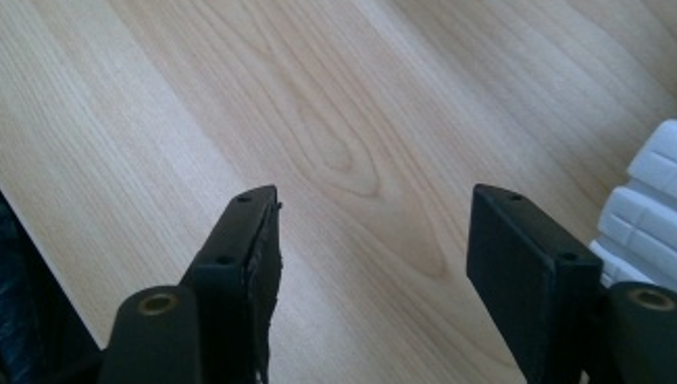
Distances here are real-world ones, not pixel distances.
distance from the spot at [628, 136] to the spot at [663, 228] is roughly 0.06 metres
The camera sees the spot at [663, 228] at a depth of 0.11 metres.
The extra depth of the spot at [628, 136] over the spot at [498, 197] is 0.06 metres.
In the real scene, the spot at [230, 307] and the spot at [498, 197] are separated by 0.06 metres, point to point.
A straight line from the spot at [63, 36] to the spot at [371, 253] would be 0.16 metres long.
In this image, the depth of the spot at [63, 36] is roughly 0.19 metres.
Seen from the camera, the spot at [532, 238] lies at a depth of 0.08 metres.
